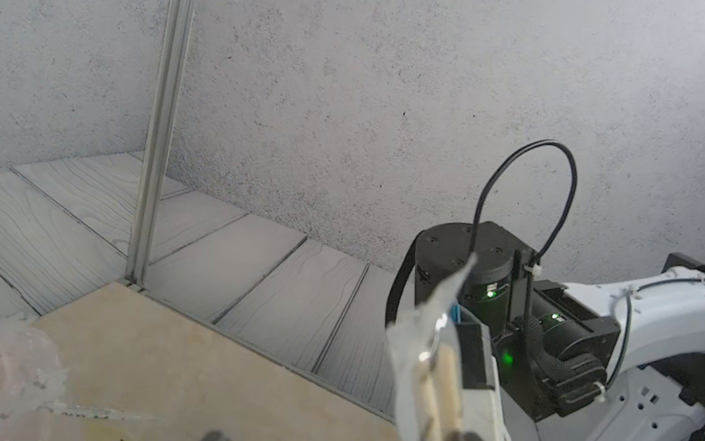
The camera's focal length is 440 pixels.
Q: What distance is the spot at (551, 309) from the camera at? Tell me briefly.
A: 12.8 in or so.
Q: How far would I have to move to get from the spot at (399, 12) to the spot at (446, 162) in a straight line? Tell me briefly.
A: 9.2 in or so.
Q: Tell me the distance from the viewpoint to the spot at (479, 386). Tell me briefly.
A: Approximately 6.7 in.
